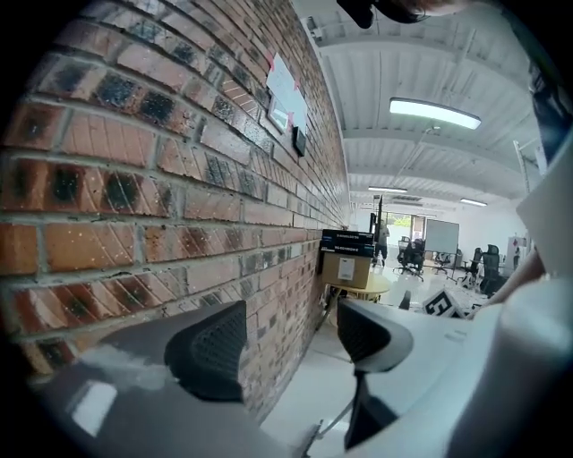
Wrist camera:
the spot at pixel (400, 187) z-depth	338.9 centimetres
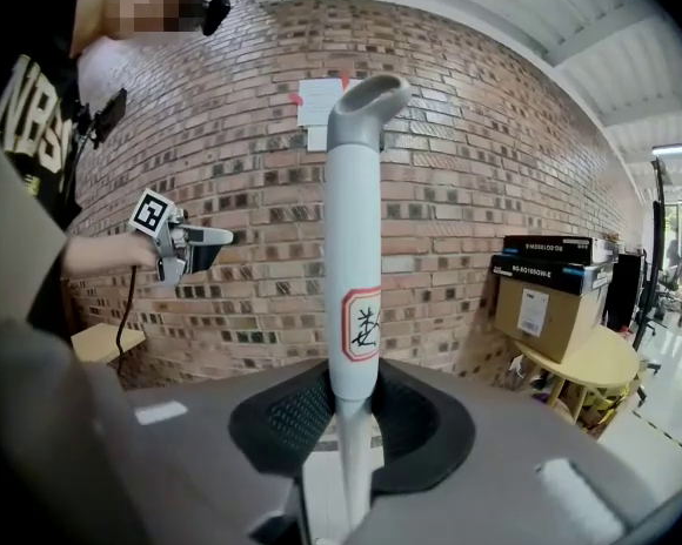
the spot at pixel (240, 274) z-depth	56.2 centimetres
